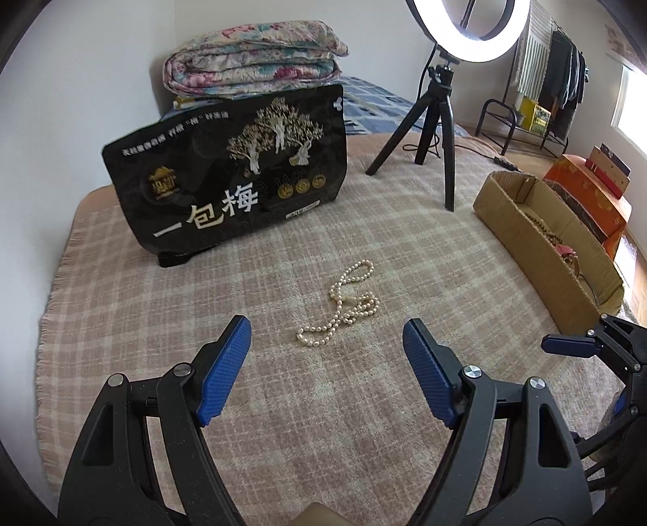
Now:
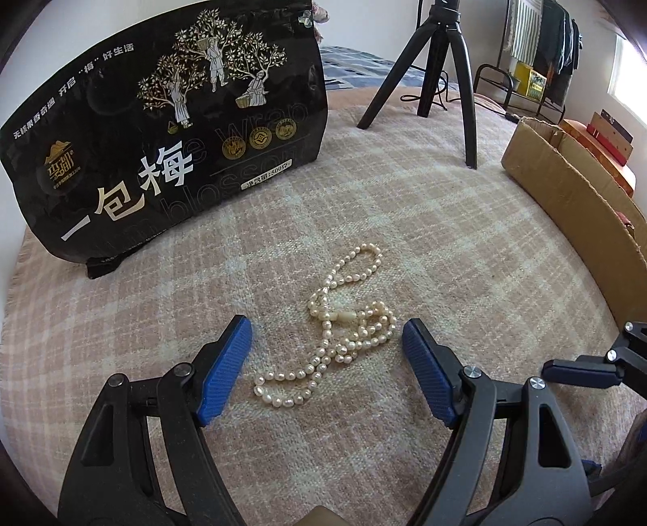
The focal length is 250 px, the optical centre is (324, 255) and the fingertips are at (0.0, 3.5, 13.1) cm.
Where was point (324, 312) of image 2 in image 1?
[338, 295]
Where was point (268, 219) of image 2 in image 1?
[304, 240]
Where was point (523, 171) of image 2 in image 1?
[487, 213]
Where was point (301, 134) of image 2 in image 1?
[328, 184]
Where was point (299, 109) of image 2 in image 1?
[329, 168]
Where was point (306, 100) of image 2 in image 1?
[334, 162]
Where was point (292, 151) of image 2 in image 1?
[321, 195]
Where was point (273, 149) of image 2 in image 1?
[309, 194]
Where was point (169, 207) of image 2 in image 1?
[238, 225]
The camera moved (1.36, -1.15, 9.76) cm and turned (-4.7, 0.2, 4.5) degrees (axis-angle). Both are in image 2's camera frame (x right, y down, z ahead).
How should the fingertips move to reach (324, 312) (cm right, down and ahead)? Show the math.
Same point in image 1: (338, 295)
Lens distortion: small
Without the rotation = (338, 295) rotated by (4.7, -0.2, -4.5) degrees = (339, 273)
Disparity in y = 273 - 312 = -39 px
Pixels from centre = 273 - 255 = 18 px
Depth = (focal length × move down - pixels from centre × move ahead) / disparity = (250 × (-1.15) - 18 × 9.76) / (-39) = (-287.5 - 175.68) / (-39) = -463.18 / (-39) = 11.9 cm
Right of the camera = (x - centre x) × depth / focal length = (324 - 324) × 11.9 / 250 = 0.0 cm
Down from the camera = (y - centre y) × depth / focal length = (312 - 255) × 11.9 / 250 = 2.7 cm
Offset = (right, down, depth) - fingertips = (0.0, 2.7, 11.9) - (0.0, 3.5, 13.1) = (0.0, -0.8, -1.2) cm
If I closed now, would that point be between the fingertips? yes
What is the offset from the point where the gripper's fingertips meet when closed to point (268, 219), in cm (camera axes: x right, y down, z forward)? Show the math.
Same point in image 1: (304, 240)
Lens distortion: small
Without the rotation = (304, 240) rotated by (4.7, -0.2, -4.5) degrees = (301, 221)
Disparity in x = 301 - 268 = 33 px
Pixels from centre = 301 - 324 = -23 px
Depth = (focal length × move right - pixels from centre × move ahead) / disparity = (250 × 1.36 - (-23) × 9.76) / 33 = (340 - (-224.48)) / 33 = 564.48 / 33 = 17.1 cm
Right of the camera = (x - centre x) × depth / focal length = (268 - 324) × 17.1 / 250 = -3.8 cm
Down from the camera = (y - centre y) × depth / focal length = (219 - 255) × 17.1 / 250 = -2.5 cm
Offset = (right, down, depth) - fingertips = (-3.8, -2.5, 17.1) - (0.0, 3.5, 13.1) = (-3.8, -6.0, 4.0) cm
If I closed now, would that point be between the fingertips? no
